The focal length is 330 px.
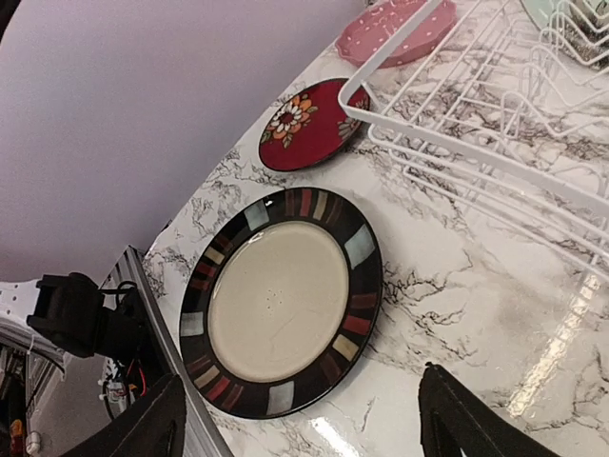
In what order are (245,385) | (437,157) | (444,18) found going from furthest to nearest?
1. (444,18)
2. (437,157)
3. (245,385)

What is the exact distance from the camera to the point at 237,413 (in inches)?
9.72

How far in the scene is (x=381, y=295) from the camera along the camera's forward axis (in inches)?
9.51

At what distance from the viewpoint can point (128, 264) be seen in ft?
1.712

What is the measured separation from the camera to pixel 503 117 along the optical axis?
28.7cm

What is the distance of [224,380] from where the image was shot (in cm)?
27.9

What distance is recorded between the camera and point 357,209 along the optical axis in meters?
0.290

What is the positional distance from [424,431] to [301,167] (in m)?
0.340

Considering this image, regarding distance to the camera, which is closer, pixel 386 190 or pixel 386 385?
pixel 386 385

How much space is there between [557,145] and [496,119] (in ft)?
0.244

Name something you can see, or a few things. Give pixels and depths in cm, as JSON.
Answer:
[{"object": "table", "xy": [457, 315], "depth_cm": 22.2}, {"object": "black-rimmed plate", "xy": [281, 300], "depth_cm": 31.7}]

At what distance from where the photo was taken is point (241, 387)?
266 millimetres

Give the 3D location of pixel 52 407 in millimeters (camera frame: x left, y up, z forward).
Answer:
(465, -346, 438)

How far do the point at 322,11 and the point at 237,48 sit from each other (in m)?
0.204

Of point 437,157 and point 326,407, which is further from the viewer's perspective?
point 437,157

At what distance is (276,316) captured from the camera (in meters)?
0.308

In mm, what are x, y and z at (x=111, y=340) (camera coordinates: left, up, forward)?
(226, -139, 342)

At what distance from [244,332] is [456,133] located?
30.2 centimetres
